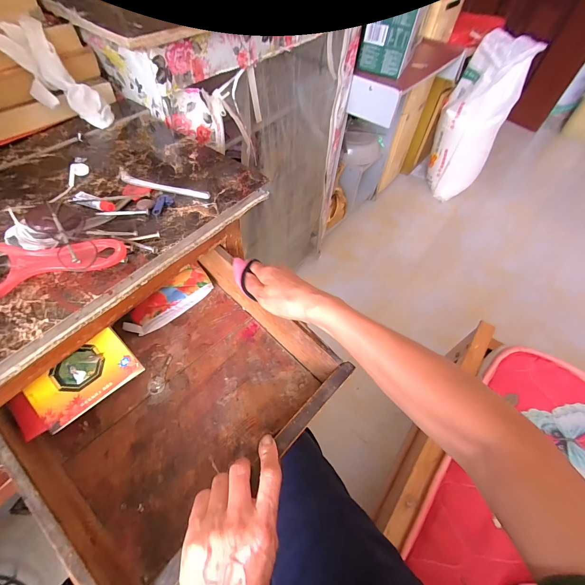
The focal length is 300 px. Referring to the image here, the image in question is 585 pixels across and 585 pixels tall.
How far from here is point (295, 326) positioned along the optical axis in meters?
0.415

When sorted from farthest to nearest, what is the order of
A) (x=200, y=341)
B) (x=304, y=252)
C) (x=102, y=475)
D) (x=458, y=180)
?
(x=458, y=180) > (x=304, y=252) > (x=200, y=341) > (x=102, y=475)

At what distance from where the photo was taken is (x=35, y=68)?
39.5cm

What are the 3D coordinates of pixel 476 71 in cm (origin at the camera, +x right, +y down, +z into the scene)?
(75.8, -90.9, 125.1)

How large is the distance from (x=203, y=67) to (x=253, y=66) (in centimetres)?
11.0

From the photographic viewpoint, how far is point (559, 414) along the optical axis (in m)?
0.637

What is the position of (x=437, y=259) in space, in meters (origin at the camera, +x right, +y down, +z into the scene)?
(0.690, -0.155, 1.453)

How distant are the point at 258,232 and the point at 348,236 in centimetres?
68.1

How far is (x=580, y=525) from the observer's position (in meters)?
0.200

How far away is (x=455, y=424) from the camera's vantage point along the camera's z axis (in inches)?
10.92

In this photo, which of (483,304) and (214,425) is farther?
(483,304)

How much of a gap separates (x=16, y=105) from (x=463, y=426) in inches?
25.40

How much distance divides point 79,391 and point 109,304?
132 millimetres

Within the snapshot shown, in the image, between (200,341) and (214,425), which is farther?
(200,341)

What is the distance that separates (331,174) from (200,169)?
77.6 cm

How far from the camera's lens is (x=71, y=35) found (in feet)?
1.378

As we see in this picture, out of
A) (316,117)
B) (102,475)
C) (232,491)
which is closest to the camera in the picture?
(232,491)

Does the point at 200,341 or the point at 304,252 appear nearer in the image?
the point at 200,341

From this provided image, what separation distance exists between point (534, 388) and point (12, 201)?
0.963 meters

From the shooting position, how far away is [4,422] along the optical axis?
0.306 m

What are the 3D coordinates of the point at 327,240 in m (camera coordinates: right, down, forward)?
(0.161, -0.239, 1.384)

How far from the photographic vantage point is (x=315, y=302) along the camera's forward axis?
0.351 m

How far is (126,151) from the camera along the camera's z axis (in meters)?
0.409
